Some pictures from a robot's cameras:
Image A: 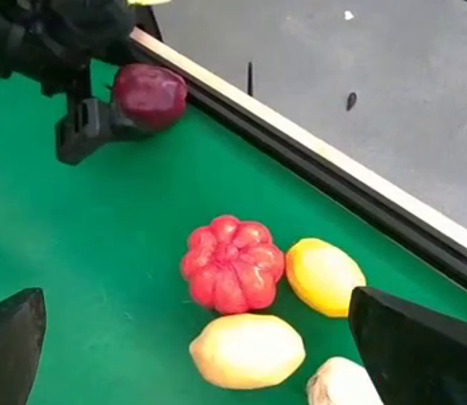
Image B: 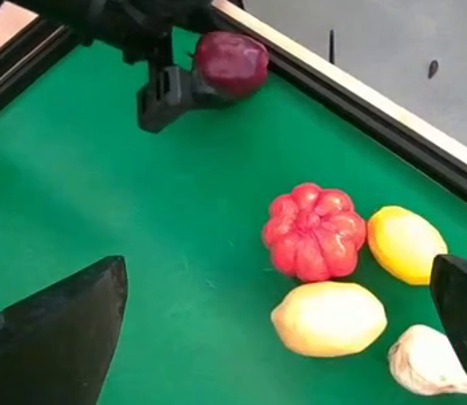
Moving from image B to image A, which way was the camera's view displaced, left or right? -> right
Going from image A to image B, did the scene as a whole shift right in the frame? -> yes
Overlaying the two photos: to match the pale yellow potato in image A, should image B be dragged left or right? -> left
